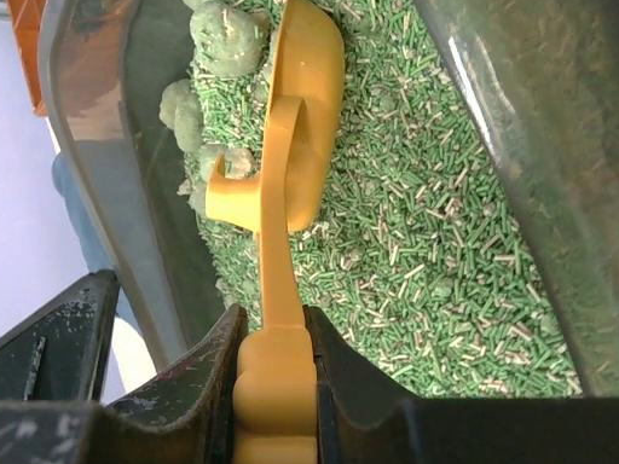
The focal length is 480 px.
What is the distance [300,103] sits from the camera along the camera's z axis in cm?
18.6

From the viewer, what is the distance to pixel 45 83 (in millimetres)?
231

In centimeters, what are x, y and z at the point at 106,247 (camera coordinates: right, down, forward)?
(-10.8, 0.8, 24.8)

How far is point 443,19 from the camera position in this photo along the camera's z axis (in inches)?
3.66

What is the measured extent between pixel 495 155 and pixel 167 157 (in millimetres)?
237

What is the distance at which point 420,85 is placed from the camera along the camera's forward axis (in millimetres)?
192

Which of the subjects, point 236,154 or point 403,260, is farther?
point 236,154

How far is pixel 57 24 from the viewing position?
0.203m

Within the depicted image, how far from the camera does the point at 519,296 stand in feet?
0.544

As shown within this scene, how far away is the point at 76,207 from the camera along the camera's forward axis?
1.356 feet

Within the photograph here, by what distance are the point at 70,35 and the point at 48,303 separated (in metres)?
0.122

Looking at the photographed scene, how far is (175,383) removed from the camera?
83 mm

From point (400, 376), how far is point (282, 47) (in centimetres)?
14.2

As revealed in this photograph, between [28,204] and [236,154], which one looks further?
[28,204]

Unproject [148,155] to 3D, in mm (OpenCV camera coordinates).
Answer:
(-99, -47, 289)

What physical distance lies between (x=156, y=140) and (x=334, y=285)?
0.488ft

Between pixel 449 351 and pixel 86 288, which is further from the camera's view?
pixel 86 288

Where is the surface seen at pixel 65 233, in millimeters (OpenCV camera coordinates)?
(-342, 3, 650)

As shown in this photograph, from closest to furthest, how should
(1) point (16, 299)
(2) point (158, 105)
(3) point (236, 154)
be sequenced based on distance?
(3) point (236, 154)
(2) point (158, 105)
(1) point (16, 299)

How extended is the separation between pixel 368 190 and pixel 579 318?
0.417 ft

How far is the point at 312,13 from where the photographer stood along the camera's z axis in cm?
19.9

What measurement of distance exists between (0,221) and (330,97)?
0.582 metres

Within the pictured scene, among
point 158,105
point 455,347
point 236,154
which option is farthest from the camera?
point 158,105
